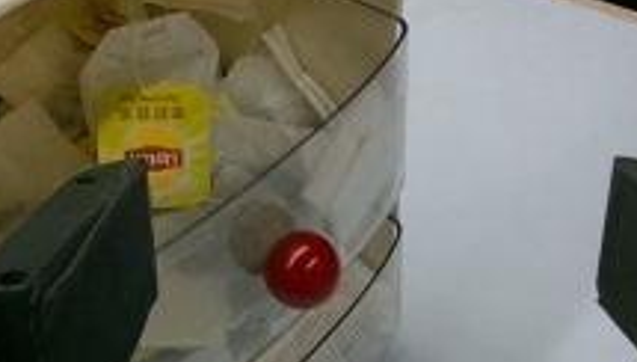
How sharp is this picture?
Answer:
Somewhat soft and low resolution
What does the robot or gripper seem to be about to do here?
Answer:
It seems to be reaching for a container's knob, perhaps to open a drawer.
Camera distance of the yellow-tagged tea bag at (152, 140), in m? Reply in plain English.
Answer:
In camera coordinates, the yellow-tagged tea bag at (152, 140) has a depth of 0.173 m.
The yellow-tagged tea bag at (152, 140) from the point at (383, 54), distance, in m? Reply in plain English.
Answer:
A string stretched from the yellow-tagged tea bag at (152, 140) to the point at (383, 54) would measure 0.067 m.
What depth would a depth sensor at the camera report for the point at (383, 54), in m? Reply in plain English.
Answer:
From where the picture was taken, the point at (383, 54) is about 0.176 m away.
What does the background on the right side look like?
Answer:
It is a plain, pale bluish-white surface.
Pick the nearer of the point at (505, 194) and the point at (345, 37). Reply in plain English.
Answer:
When the point at (505, 194) and the point at (345, 37) are compared by distance to the camera, the closer is the point at (345, 37).
